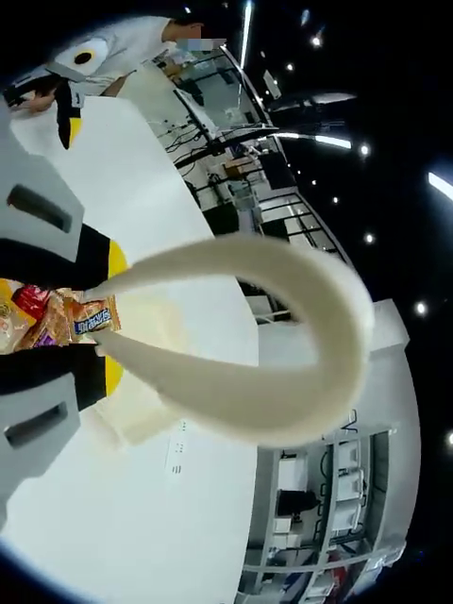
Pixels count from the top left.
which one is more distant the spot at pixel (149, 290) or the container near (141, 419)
spot at pixel (149, 290)
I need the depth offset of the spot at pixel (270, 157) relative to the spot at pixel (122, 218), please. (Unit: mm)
1634
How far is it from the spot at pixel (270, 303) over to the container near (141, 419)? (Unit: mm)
2488
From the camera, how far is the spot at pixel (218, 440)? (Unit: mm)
431
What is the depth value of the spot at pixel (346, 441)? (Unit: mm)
1229
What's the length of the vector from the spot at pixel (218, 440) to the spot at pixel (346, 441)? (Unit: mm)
1640
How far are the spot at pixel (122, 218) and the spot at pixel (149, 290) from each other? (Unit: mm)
133
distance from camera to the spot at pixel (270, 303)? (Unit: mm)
2561
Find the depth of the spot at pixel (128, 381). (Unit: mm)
232
